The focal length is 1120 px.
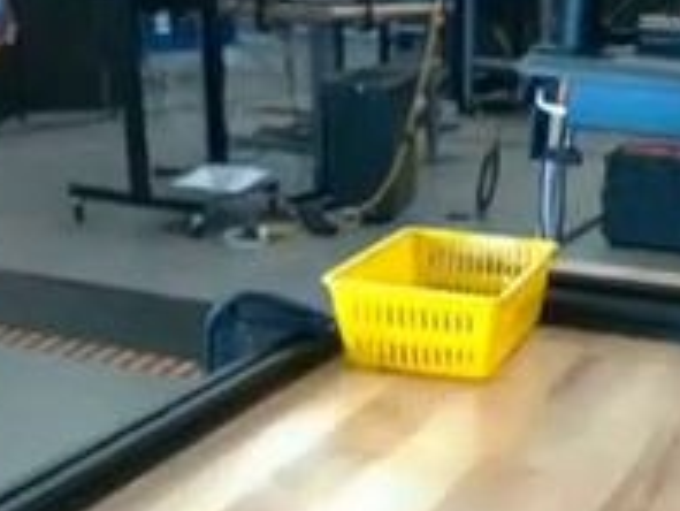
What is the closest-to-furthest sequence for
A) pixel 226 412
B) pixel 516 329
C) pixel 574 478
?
pixel 574 478
pixel 226 412
pixel 516 329

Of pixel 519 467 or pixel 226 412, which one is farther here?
pixel 226 412

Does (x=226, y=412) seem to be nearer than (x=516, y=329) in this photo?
Yes

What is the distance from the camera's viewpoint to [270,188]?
4532 millimetres

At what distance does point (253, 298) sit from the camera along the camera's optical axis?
71.5 cm

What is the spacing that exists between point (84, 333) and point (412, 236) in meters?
2.694

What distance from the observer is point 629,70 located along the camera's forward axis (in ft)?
3.624

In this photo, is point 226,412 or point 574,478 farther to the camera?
point 226,412

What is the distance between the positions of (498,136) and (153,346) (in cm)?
266.3

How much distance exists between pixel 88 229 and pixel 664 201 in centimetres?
210.3

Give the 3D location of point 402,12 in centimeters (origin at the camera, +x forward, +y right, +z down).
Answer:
(495.1, 28.5, -101.6)

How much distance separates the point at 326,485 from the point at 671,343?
0.989 feet

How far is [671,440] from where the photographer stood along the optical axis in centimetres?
57.9

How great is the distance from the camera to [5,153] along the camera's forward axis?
5612mm

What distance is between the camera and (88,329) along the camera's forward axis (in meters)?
3.404

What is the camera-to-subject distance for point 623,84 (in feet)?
3.614

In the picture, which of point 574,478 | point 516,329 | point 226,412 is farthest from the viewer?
point 516,329

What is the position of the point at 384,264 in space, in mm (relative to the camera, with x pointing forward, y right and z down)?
(753, 31, 6)

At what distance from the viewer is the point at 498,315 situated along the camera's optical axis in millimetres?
655

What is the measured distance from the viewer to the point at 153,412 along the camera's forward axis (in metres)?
0.598

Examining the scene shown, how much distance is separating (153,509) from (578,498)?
193 mm

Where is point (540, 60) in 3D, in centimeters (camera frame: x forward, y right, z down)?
(115.5, 20.4, -19.8)

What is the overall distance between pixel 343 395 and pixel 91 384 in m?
2.419
